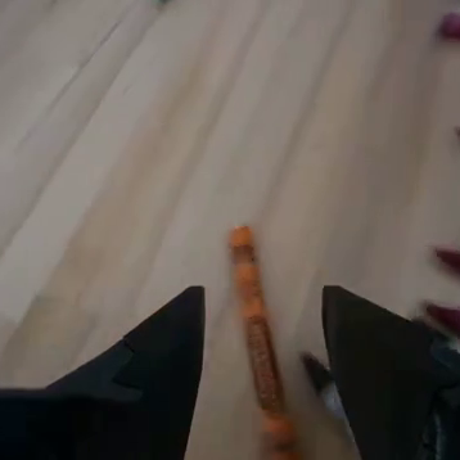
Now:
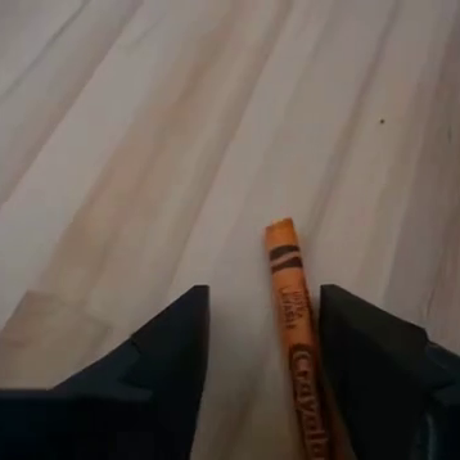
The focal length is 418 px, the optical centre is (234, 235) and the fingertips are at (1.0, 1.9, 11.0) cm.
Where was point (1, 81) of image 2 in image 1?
[17, 135]
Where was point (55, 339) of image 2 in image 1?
[56, 330]
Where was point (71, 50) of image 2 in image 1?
[71, 107]
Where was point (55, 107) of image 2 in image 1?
[58, 153]
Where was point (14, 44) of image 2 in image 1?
[27, 105]
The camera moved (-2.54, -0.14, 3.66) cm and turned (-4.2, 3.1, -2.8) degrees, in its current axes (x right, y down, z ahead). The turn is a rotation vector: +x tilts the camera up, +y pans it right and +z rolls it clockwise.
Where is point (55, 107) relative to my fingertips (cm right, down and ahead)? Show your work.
In image 1: (58, 153)
Lens distortion: small
Corrected for the turn = (58, 153) rotated by (4.2, -3.1, 2.8) degrees = (32, 109)
Disparity in x = 32 - 55 = -23 px
Pixels from centre = 32 - 234 = -202 px
Depth = (focal length · move right - pixels from centre · move ahead) / disparity = (418 · (-2.54) - (-202) · 3.66) / (-23) = (-1061.72 - (-739.32)) / (-23) = -322.4 / (-23) = 14.0 cm
Right of the camera = (x - centre x) · depth / focal length = (55 - 234) · 14.0 / 418 = -6.0 cm
Down from the camera = (y - centre y) · depth / focal length = (107 - 235) · 14.0 / 418 = -4.3 cm
From the fingertips = (right, down, depth) - fingertips = (-6.0, -4.3, 14.0) - (1.0, 1.9, 11.0) = (-7.0, -6.2, 3.0) cm
Between the fingers? no
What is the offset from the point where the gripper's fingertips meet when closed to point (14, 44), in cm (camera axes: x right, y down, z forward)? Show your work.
In image 1: (27, 105)
Lens distortion: small
Corrected for the turn = (27, 105) rotated by (4.2, -3.1, 2.8) degrees = (0, 55)
Disparity in x = 0 - 14 = -14 px
Pixels from centre = 0 - 234 = -234 px
Depth = (focal length · move right - pixels from centre · move ahead) / disparity = (418 · (-2.54) - (-234) · 3.66) / (-14) = (-1061.72 - (-856.44)) / (-14) = -205.28 / (-14) = 14.7 cm
Right of the camera ≈ -7.9 cm
Down from the camera ≈ -6.8 cm
From the fingertips = (right, down, depth) - fingertips = (-7.9, -6.8, 14.7) - (1.0, 1.9, 11.0) = (-8.9, -8.7, 3.7) cm
Between the fingers? no
